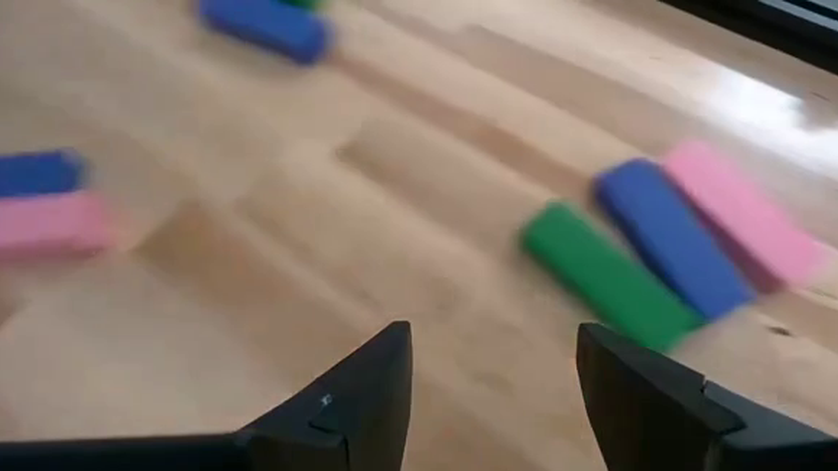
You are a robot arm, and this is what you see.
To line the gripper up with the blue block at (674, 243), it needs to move 0.075 m to the right.
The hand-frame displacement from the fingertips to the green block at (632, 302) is 0.054 m to the right, 0.024 m down and 0.070 m forward.
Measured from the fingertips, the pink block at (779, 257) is 0.145 m away.
